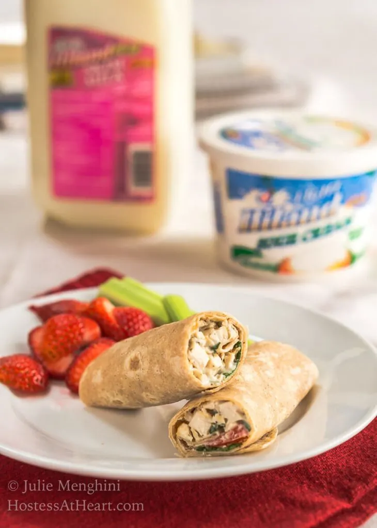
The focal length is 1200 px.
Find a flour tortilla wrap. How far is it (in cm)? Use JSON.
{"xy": [168, 364], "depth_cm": 68.2}
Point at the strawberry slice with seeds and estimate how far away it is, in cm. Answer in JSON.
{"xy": [66, 336], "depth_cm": 77.6}
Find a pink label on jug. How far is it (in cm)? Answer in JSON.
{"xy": [100, 115], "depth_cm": 99.3}
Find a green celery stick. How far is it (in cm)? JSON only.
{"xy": [135, 298], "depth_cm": 84.0}
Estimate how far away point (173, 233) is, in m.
1.06
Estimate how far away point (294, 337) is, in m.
0.79
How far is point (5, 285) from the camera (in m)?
0.95
